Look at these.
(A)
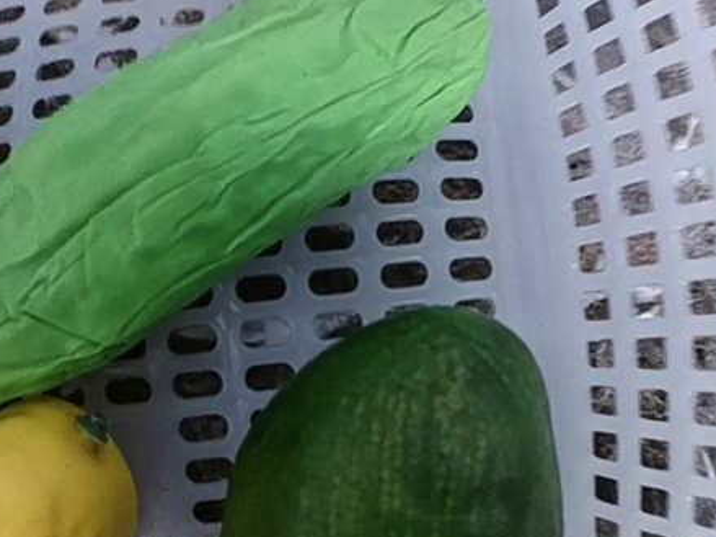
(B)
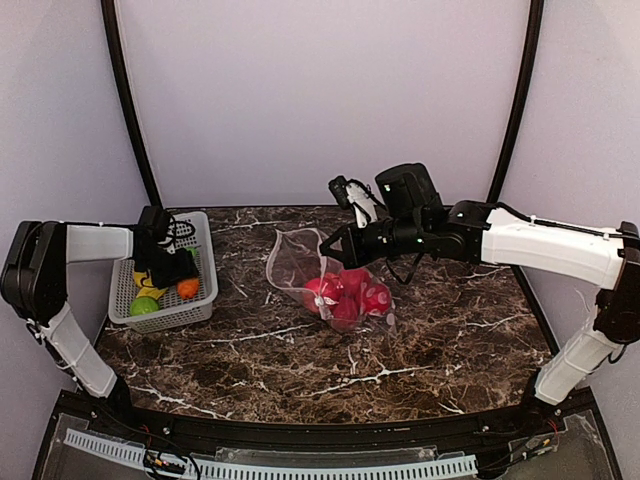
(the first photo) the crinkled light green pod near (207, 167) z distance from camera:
8.2 centimetres
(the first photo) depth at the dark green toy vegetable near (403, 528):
6.0 centimetres
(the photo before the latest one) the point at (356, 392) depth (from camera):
7.0 centimetres
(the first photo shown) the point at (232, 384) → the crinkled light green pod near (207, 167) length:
5.3 centimetres
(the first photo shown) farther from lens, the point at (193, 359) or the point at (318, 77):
The point at (193, 359)
